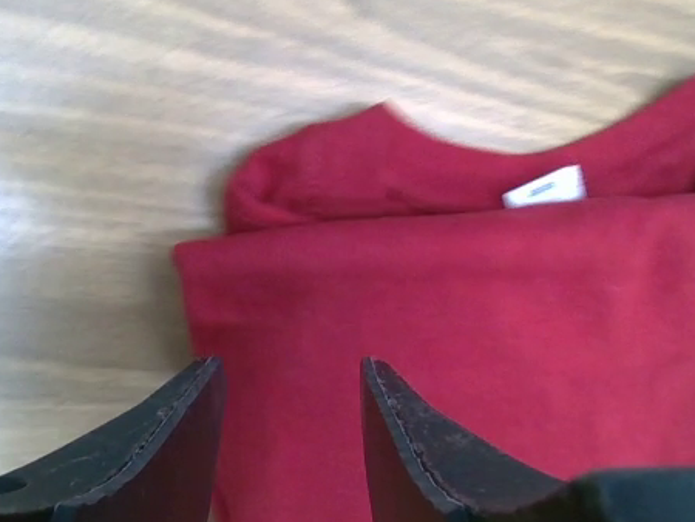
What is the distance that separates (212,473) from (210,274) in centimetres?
5.9

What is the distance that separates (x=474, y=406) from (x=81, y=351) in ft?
0.41

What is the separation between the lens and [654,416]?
23.6 cm

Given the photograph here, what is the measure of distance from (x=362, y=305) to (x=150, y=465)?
0.10 m

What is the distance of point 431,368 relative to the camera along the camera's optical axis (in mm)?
190

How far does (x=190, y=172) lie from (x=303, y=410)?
0.08 metres

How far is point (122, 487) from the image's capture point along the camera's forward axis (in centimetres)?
6.9

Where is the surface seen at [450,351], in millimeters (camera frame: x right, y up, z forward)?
(32, -29, 192)

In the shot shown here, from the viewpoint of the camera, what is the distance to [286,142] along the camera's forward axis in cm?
17.8

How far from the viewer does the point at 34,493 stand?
0.07m

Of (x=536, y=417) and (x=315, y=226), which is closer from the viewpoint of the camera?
(x=315, y=226)

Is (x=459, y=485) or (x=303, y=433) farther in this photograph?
(x=303, y=433)

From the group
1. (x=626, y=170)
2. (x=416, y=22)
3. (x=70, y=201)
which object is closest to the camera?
(x=70, y=201)

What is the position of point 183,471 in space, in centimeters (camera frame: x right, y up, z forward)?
(-2.7, -3.5, 9.7)

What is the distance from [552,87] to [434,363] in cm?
10.7

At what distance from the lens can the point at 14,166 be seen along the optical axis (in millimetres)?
153

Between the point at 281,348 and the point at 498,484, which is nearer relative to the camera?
the point at 498,484

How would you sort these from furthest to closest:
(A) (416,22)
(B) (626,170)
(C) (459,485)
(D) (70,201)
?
1. (B) (626,170)
2. (A) (416,22)
3. (D) (70,201)
4. (C) (459,485)

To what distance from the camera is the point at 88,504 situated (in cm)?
5.9

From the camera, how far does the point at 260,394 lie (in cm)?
17.1

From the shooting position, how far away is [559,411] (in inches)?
8.44

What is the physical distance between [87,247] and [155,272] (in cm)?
1.9

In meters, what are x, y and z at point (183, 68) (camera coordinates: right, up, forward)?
(-0.046, 0.053, 0.169)
